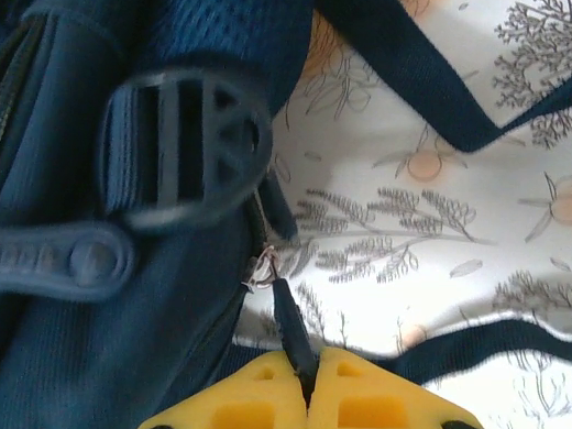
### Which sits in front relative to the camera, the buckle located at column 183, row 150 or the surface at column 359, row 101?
the buckle located at column 183, row 150

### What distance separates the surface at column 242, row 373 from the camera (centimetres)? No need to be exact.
about 8 cm

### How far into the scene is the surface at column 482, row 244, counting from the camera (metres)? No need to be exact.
about 0.14 m

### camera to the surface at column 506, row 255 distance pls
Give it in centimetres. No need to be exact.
about 14 cm

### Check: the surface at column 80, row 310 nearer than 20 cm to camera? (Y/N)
Y

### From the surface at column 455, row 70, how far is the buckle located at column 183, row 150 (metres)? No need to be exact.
about 0.11 m

